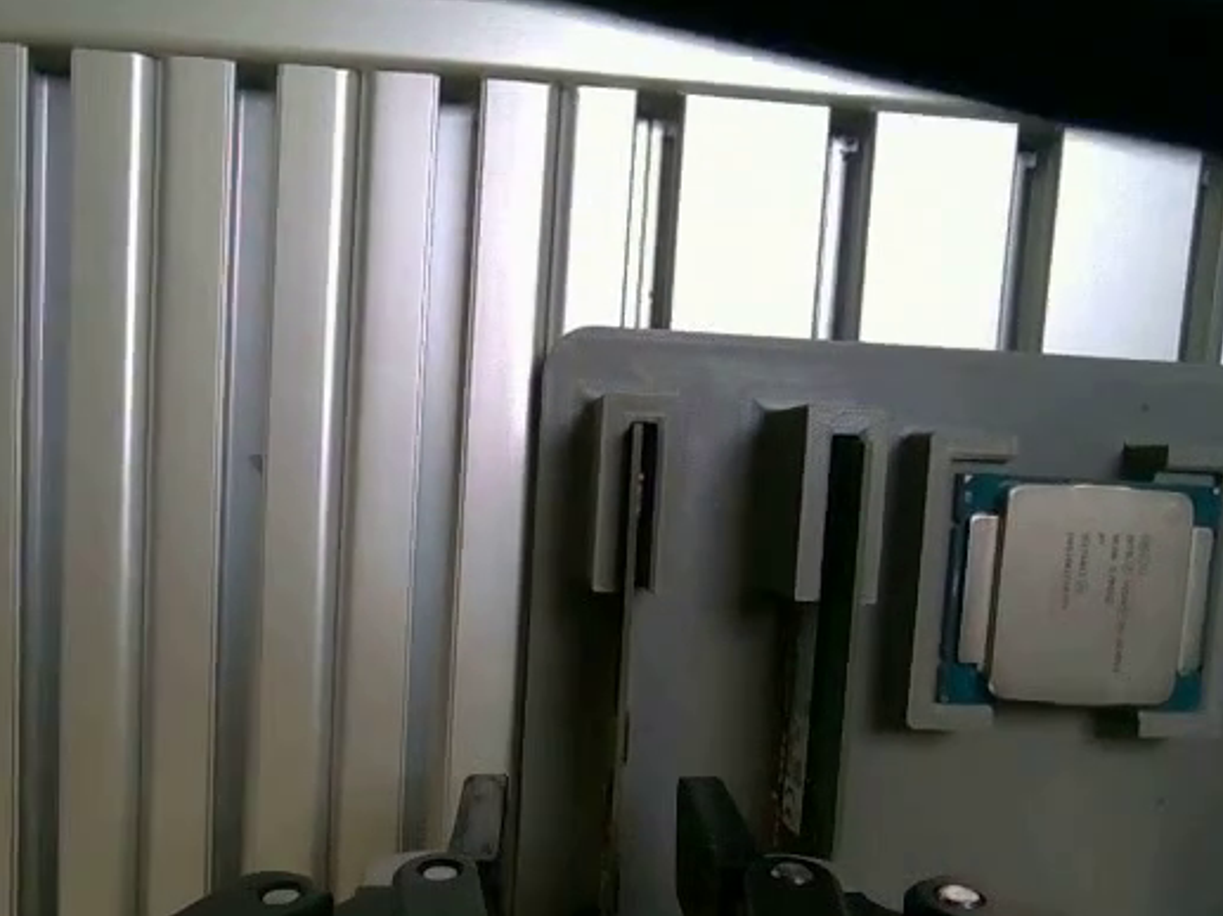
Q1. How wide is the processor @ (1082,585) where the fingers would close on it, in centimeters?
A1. 5.1 centimeters

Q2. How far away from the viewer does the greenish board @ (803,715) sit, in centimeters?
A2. 18.0 centimeters

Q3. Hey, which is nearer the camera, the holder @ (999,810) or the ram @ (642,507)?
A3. the ram

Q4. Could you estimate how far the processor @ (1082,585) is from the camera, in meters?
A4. 0.177 meters

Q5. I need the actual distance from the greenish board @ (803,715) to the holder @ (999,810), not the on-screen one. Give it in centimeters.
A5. 5.4 centimeters

